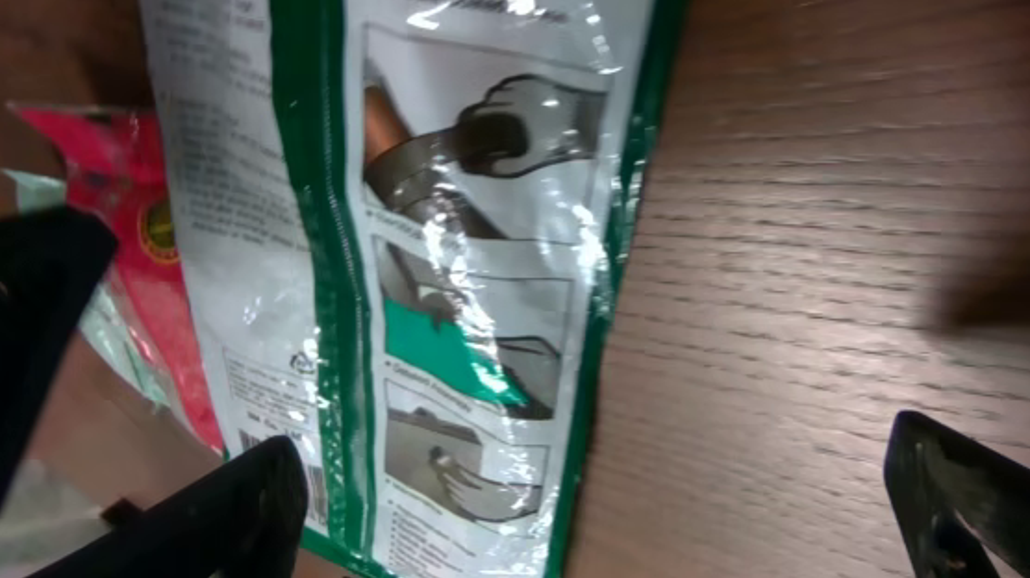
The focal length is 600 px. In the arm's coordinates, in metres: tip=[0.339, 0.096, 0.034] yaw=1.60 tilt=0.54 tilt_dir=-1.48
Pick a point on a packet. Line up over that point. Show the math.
Packet: pixel (410, 71)
Where the gripper would land: (690, 336)
Error right in the image ≈ -0.051 m
Error up in the image ≈ 0.056 m
Image right, in the arm's axes = (cos(yaw), sin(yaw)) = (cos(1.60), sin(1.60)) = (-0.029, 1.000)
Image up, in the arm's axes = (-sin(yaw), cos(yaw)) = (-1.000, -0.029)
Move = error right × image right + error up × image up = -0.051 × (-0.029, 1.000) + 0.056 × (-1.000, -0.029) = (-0.055, -0.053) m
Target = tip + move = (0.339, 0.096) + (-0.055, -0.053) = (0.284, 0.043) m
Length of the move = √((-0.055)² + (-0.053)²) = 0.076 m
Already lined up (within 0.02 m)? 0.076 ≥ 0.02, so no
